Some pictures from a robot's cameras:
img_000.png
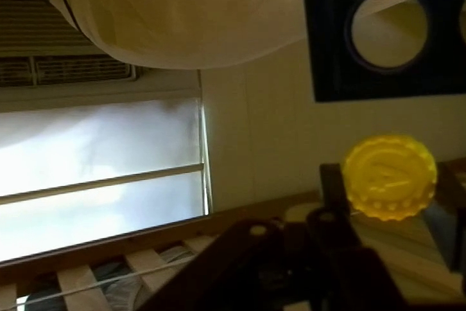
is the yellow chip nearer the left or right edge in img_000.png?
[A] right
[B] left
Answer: A
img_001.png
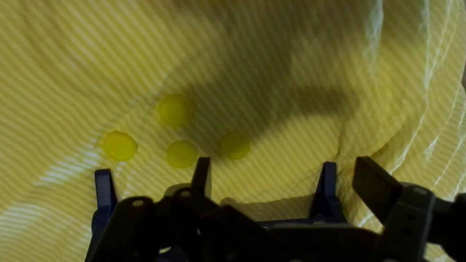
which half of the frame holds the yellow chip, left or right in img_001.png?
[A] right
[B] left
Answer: B
